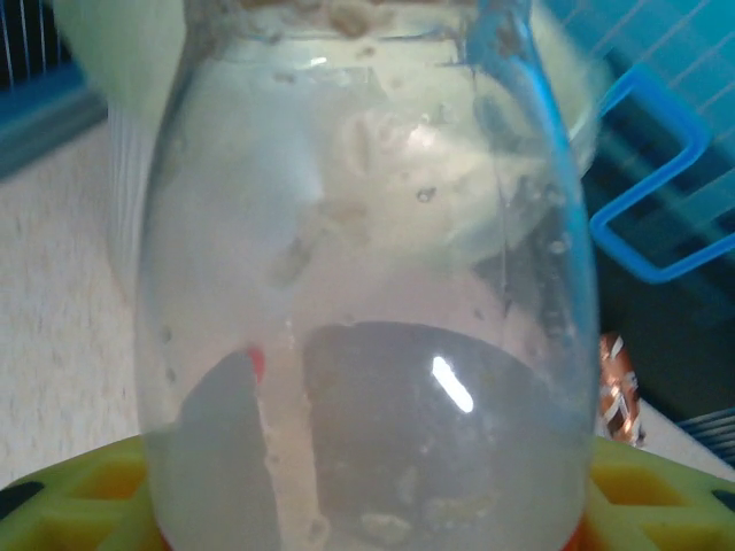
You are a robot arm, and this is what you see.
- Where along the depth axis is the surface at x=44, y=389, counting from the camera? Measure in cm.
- ~30.6 centimetres
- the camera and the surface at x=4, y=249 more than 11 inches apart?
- Yes
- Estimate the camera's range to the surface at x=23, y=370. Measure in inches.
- ~12.0 inches
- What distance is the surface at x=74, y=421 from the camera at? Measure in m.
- ~0.306 metres
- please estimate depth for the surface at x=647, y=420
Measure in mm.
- ~650 millimetres
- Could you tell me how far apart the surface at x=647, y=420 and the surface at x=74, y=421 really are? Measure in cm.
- ~71.3 centimetres
